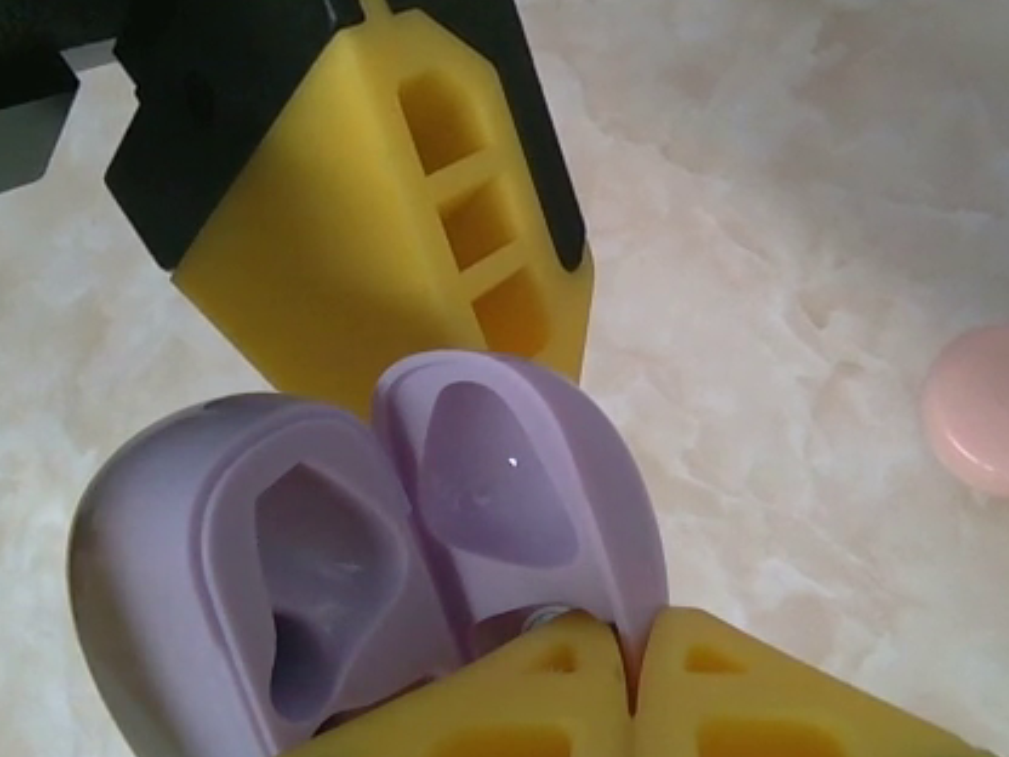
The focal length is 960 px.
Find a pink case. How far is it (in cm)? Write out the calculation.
Pixel: (287, 561)
Edges: (87, 660), (628, 450)
Span in pixels = √((628 − 87)² + (660 − 450)²) = 580 px
Real span ≈ 5.0 cm
Depth = focal length × real span / span in pixels = 960 × 5.0 / 580 = 8.3 cm
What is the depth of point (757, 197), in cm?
32.0
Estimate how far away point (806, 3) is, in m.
0.34
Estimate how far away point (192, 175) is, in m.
0.12
